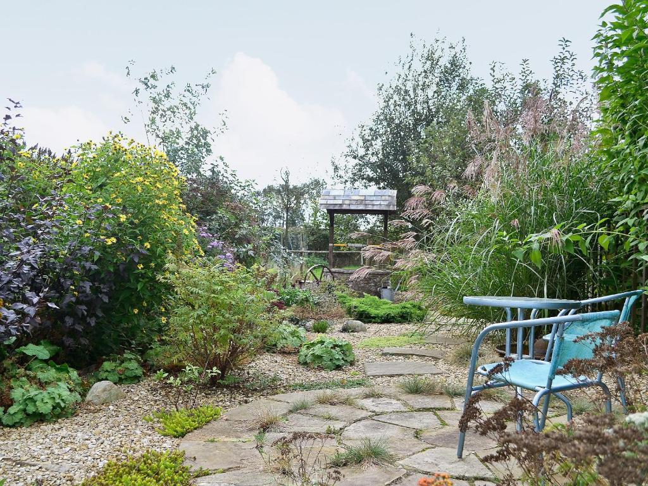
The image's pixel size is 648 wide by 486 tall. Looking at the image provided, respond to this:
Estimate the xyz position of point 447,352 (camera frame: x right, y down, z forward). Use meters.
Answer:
(1.19, 1.06, 4.95)

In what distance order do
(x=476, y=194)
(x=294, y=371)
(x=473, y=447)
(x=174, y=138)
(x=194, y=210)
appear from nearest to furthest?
(x=473, y=447)
(x=294, y=371)
(x=476, y=194)
(x=194, y=210)
(x=174, y=138)

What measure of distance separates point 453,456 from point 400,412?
78cm

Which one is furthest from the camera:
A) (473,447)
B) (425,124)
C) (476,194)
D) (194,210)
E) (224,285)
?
(425,124)

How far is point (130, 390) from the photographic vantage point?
365cm

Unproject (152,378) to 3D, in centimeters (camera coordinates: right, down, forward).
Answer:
(-132, 104, 393)

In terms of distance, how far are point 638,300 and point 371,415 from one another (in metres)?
2.60

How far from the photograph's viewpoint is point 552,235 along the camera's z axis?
340cm

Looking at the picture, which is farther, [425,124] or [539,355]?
[425,124]

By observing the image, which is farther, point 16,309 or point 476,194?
point 476,194

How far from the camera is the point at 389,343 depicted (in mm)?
5535

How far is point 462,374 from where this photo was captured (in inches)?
162

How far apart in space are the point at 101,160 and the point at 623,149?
4.19 m

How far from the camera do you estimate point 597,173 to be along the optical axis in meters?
4.18

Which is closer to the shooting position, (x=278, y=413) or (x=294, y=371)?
(x=278, y=413)

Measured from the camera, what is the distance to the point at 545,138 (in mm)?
5199

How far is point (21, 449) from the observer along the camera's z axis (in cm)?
260

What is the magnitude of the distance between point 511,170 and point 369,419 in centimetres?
284

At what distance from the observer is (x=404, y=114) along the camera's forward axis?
16.8 meters

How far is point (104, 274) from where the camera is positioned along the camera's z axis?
12.9ft

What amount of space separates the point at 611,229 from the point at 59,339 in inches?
175

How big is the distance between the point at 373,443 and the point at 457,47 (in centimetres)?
1629

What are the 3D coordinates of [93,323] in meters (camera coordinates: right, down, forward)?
(-1.69, 0.59, 3.75)
